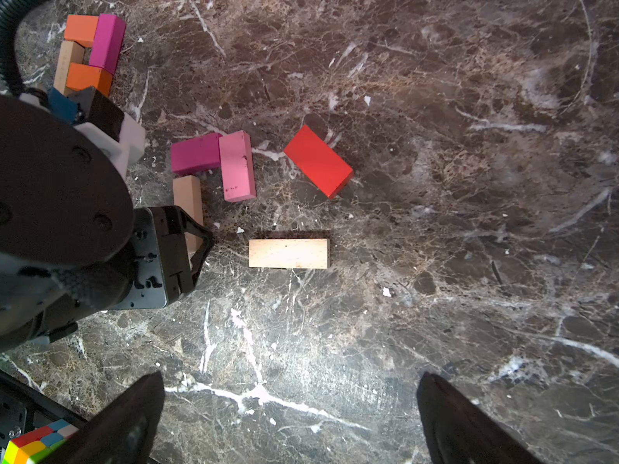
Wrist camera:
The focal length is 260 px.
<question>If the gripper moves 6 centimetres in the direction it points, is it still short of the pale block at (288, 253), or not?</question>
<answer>Yes.</answer>
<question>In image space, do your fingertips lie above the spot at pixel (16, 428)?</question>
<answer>Yes.</answer>
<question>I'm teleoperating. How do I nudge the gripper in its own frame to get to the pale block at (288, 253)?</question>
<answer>Left by 0.001 metres, down by 0.029 metres, forward by 0.143 metres.</answer>
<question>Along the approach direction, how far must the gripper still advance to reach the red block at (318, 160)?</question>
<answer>About 0.171 metres.</answer>
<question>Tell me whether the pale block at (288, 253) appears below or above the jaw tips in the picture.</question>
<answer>Above.</answer>
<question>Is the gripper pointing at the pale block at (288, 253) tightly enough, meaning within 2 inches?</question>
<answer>Yes.</answer>
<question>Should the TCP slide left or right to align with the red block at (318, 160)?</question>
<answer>Right.</answer>
